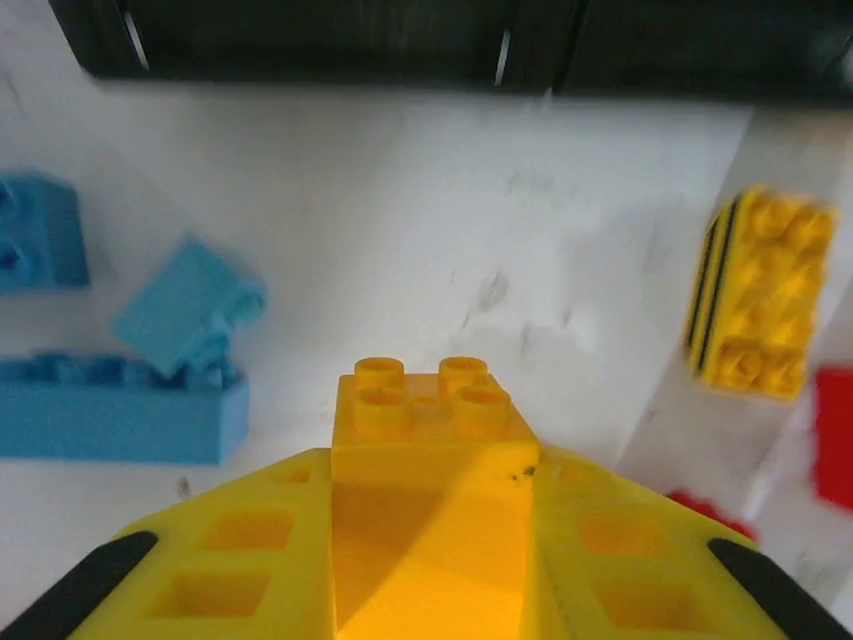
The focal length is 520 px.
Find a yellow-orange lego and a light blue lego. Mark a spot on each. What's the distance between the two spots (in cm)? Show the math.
Yellow-orange lego: pixel (760, 276), depth ≈ 16.0 cm
Light blue lego: pixel (179, 323), depth ≈ 13.1 cm
Gap in the image plane ≈ 16.7 cm
Depth gap = 16.0 - 13.1 = 2.9 cm
Total distance = √(gap in the image plane² + depth gap²) = √(16.7² + 2.9²) = 16.9 cm
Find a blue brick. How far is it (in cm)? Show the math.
Pixel: (96, 407)
Opposite edges: (121, 460), (125, 360)
Size in pixels = √((125 - 121)² + (460 - 360)²) = 100 px
True size ≈ 2.5 cm
Distance from the camera = focal length · true size / size in pixels = 520 · 2.5 / 100 = 13.0 cm
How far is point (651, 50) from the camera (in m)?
0.135
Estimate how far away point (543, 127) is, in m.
0.172
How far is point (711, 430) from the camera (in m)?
0.183
